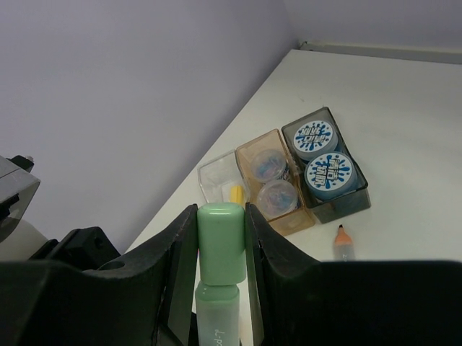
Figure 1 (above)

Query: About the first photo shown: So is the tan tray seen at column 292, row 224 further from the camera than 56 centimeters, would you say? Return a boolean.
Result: false
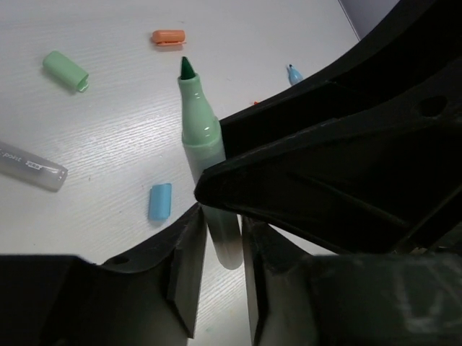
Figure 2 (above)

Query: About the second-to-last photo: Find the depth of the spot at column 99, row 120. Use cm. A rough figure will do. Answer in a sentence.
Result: Seen from the camera, the spot at column 99, row 120 lies at a depth of 50 centimeters.
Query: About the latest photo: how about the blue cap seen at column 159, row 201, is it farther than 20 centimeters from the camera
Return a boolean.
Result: true
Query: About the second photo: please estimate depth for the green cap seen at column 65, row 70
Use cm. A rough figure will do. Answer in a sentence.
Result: The distance from the camera to the green cap seen at column 65, row 70 comes out to 30 centimeters.
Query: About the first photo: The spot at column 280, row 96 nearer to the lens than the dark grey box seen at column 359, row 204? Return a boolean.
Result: false
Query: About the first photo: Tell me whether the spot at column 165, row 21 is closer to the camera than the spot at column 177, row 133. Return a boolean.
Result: true
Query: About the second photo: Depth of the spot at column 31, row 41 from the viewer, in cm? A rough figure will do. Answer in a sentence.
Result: Measured from the camera, the spot at column 31, row 41 is 30 centimeters away.
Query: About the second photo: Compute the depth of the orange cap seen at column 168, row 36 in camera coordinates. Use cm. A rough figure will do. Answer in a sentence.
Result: Looking through the camera, the orange cap seen at column 168, row 36 is about 37 centimeters away.
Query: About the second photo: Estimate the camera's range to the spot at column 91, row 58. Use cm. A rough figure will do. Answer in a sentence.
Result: The camera is separated from the spot at column 91, row 58 by 33 centimeters.
